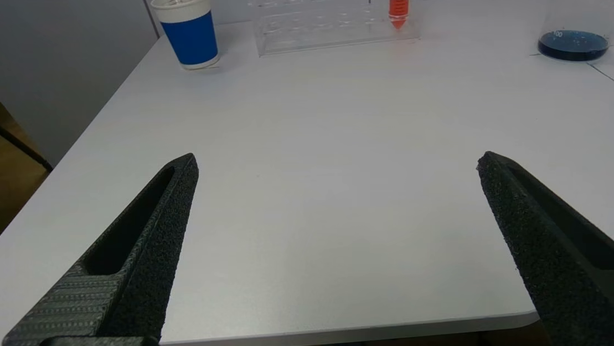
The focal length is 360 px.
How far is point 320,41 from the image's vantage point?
1.765ft

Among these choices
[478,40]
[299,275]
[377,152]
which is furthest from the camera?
[478,40]

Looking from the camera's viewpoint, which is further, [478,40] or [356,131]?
[478,40]

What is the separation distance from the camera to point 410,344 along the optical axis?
24.5 centimetres

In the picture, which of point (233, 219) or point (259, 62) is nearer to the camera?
point (233, 219)

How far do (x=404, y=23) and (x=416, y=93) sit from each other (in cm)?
17.7

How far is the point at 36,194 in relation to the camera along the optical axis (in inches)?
13.51

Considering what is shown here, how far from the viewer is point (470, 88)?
39.6 cm

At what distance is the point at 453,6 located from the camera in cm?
60.0

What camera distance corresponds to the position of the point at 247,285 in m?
0.24

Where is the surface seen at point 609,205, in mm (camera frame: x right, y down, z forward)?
(220, 24, 253)

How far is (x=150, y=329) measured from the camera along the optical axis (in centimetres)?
8.4

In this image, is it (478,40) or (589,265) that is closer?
(589,265)

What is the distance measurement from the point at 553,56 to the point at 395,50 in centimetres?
19.2

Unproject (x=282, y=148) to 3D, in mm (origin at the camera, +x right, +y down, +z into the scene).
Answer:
(-24, -24, 353)

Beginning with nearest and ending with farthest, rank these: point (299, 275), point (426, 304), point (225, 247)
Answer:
point (426, 304) → point (299, 275) → point (225, 247)

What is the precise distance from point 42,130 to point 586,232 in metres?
1.13

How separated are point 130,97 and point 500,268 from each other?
473 millimetres

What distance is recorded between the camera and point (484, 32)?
0.50 metres

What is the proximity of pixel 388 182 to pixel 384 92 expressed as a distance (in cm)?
15.1

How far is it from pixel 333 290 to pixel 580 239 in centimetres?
16.7

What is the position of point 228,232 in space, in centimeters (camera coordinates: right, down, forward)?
(-6.1, 4.6, 28.0)

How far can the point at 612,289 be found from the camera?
0.07 m
